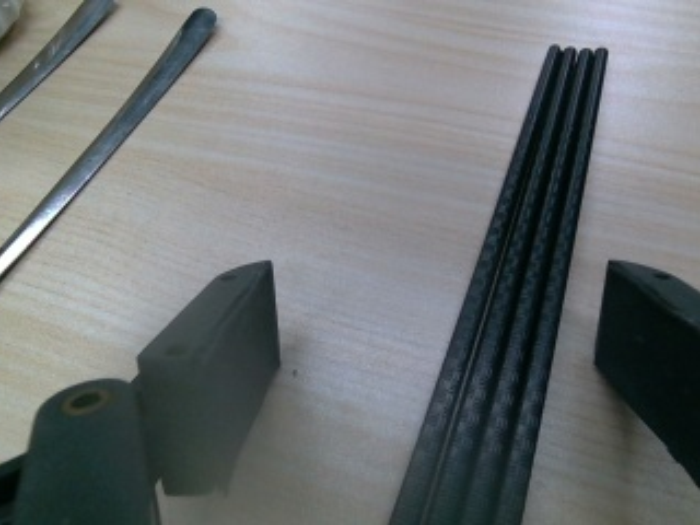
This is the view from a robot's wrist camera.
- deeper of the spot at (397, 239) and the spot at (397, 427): the spot at (397, 239)
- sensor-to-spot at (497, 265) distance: 11.2 cm
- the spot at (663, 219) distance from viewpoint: 11.5 cm
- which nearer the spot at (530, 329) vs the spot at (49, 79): the spot at (530, 329)
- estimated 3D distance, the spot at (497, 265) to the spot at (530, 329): 1.8 cm
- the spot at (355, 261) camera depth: 11.8 cm
